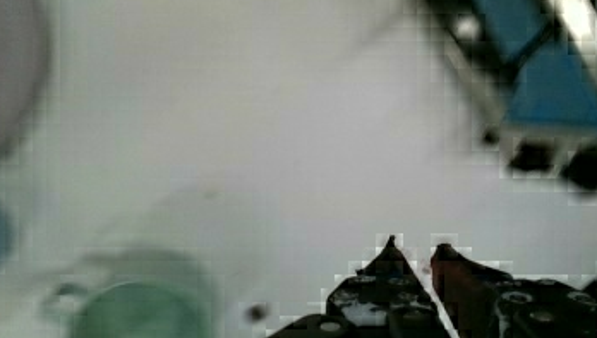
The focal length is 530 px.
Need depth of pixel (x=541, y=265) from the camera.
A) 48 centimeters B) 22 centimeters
A) 48 centimeters
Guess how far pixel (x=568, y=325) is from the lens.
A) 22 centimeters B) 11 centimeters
B) 11 centimeters
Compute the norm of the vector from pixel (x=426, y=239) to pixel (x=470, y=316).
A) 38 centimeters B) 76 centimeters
A) 38 centimeters
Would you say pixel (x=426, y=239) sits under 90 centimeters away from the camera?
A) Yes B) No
A) Yes
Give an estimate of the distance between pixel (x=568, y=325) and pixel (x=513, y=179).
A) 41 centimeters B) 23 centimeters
A) 41 centimeters
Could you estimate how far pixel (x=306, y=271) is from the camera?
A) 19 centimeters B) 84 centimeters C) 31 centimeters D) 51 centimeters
D) 51 centimeters
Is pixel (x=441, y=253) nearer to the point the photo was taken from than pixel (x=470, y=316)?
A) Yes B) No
B) No
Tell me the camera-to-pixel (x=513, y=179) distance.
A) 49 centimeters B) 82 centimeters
A) 49 centimeters
